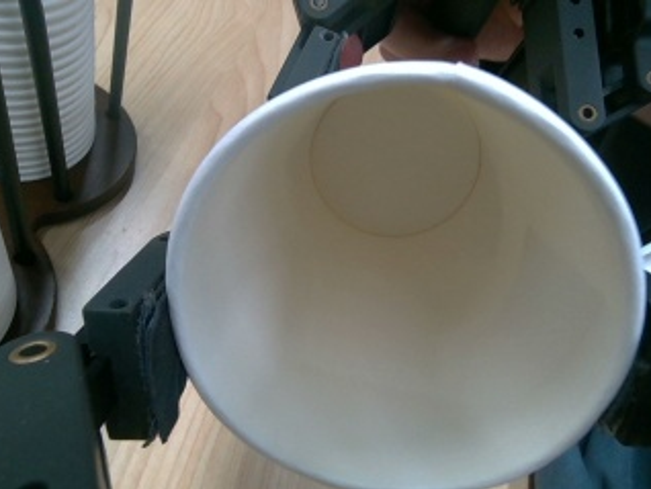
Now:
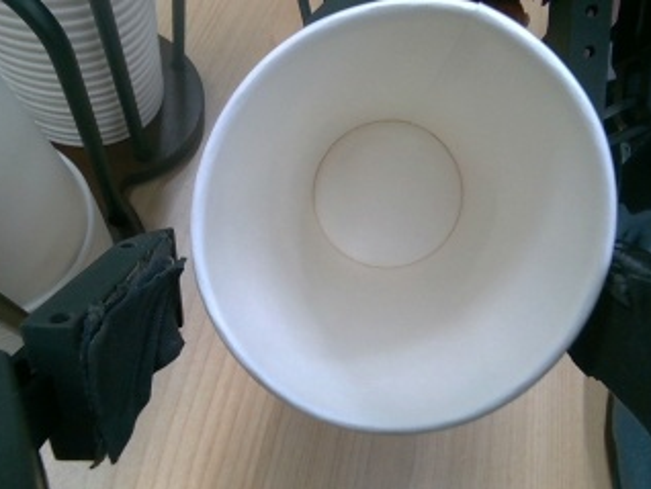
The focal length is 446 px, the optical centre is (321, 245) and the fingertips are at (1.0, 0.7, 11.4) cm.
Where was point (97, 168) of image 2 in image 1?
[9, 204]
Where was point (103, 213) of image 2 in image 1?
[8, 250]
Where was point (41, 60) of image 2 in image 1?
out of view
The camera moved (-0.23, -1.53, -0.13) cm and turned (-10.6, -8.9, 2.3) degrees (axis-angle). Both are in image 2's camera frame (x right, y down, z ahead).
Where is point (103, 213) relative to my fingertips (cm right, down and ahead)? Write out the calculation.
Match in image 1: (8, 250)
Lens distortion: small
Without the rotation = (8, 250) rotated by (10.6, 8.9, -2.3) degrees = (98, 180)
Parallax in y = 180 − 213 = -33 px
Pixels from centre = 180 − 245 = -65 px
Depth = (focal length × move down − pixels from centre × move ahead) / parallax = (446 × (-1.53) − (-65) × (-0.13)) / (-33) = (-682.38 − 8.45) / (-33) = -690.83 / (-33) = 20.9 cm
Right of the camera = (x − centre x) × depth / focal length = (103 − 321) × 20.9 / 446 = -10.2 cm
Down from the camera = (y − centre y) × depth / focal length = (213 − 245) × 20.9 / 446 = -1.5 cm
Offset = (right, down, depth) − fingertips = (-10.2, -1.5, 20.9) − (1.0, 0.7, 11.4) = (-11.2, -2.2, 9.5) cm
Between the fingers? no
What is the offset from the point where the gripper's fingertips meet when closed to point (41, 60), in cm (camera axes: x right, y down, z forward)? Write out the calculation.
Match in image 1: out of view, so can't triangulate
Depth ≈ 17.2 cm
Right of the camera = (x − centre x) × depth / focal length = (41 − 321) × 17.2 / 446 = -10.8 cm
Down from the camera = (y − centre y) × depth / focal length = (60 − 245) × 17.2 / 446 = -7.1 cm
Offset = (right, down, depth) − fingertips = (-10.8, -7.1, 17.2) − (1.0, 0.7, 11.4) = (-11.8, -7.8, 5.8) cm
Between the fingers? no
